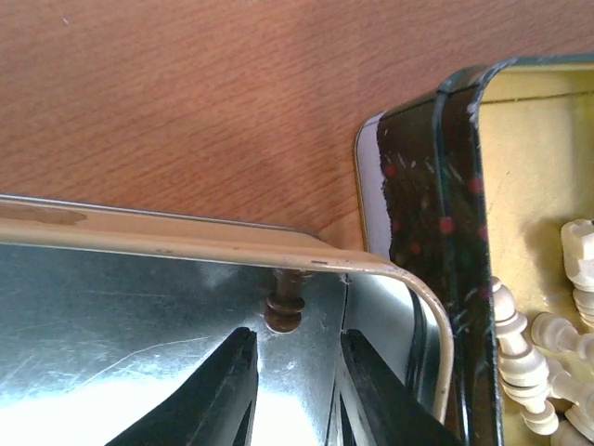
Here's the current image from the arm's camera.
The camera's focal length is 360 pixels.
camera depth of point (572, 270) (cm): 14.9
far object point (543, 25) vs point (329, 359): point (543, 25)
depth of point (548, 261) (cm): 15.3
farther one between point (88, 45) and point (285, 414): point (285, 414)
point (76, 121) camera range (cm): 10.2
